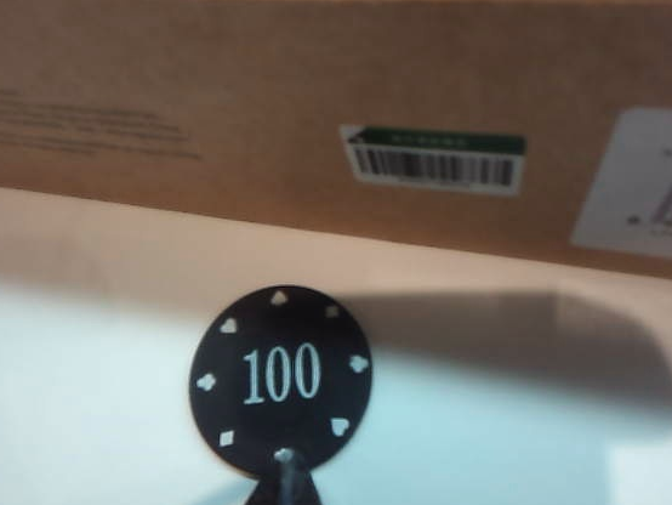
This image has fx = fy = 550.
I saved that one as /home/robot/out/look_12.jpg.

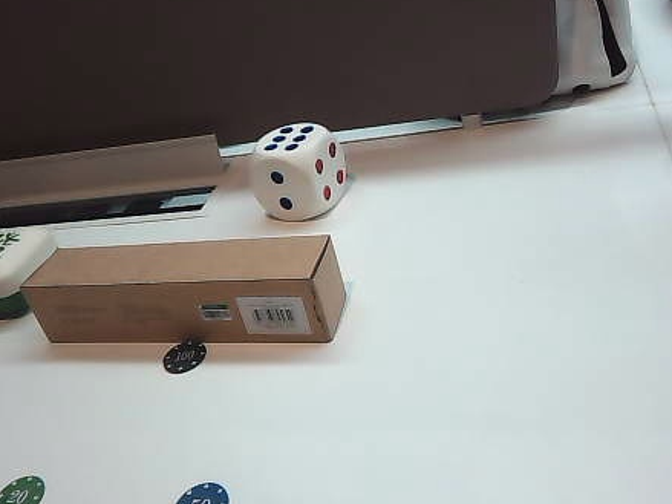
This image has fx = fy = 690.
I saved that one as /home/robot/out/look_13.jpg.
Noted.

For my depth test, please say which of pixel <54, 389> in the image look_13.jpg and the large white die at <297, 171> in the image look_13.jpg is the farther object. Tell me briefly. That's the large white die at <297, 171> in the image look_13.jpg.
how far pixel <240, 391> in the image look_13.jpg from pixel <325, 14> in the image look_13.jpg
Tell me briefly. Close to 0.449 m.
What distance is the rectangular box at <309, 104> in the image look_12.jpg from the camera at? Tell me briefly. Estimated at 0.085 m.
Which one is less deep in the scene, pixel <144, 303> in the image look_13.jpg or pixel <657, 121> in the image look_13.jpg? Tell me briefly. The nearer one is pixel <144, 303> in the image look_13.jpg.
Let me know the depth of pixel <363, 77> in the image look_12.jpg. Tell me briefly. It's 0.076 m away.
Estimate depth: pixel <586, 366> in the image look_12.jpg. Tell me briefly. It's 0.104 m away.
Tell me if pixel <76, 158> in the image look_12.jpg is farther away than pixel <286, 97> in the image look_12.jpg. Yes.
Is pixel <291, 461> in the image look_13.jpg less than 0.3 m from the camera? No.
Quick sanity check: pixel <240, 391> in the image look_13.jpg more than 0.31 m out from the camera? Yes.
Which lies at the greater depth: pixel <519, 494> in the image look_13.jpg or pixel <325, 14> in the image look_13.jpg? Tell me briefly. The more distant is pixel <325, 14> in the image look_13.jpg.
